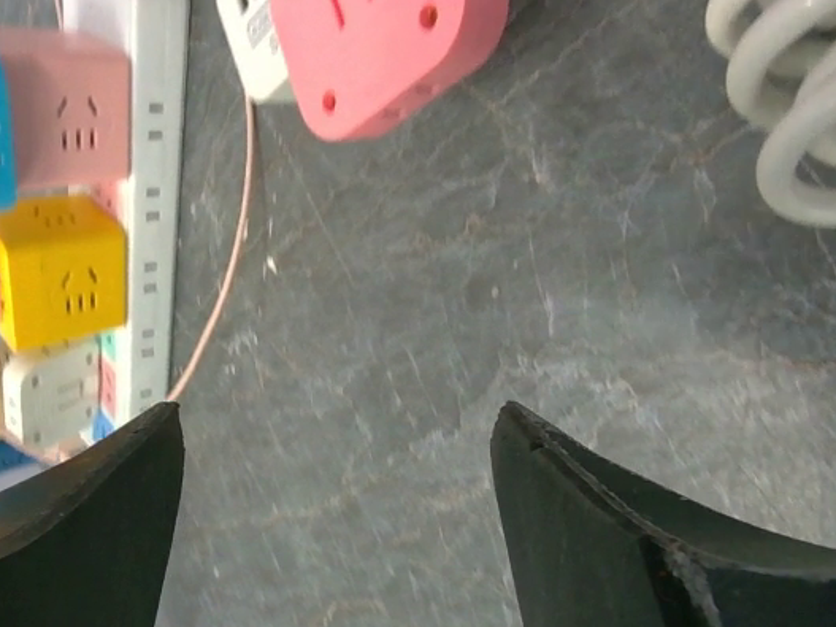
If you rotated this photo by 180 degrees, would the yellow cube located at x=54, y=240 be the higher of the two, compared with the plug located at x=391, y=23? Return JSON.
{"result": "yes"}
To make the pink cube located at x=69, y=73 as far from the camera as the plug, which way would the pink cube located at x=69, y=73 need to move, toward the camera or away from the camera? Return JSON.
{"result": "toward the camera"}
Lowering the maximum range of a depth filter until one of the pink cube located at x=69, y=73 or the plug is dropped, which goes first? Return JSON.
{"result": "the pink cube"}
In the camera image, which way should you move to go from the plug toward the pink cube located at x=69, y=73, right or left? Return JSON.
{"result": "left"}
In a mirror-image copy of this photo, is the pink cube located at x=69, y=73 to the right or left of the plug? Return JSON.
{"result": "right"}
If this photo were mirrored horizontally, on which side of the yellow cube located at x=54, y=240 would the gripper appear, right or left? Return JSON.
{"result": "left"}
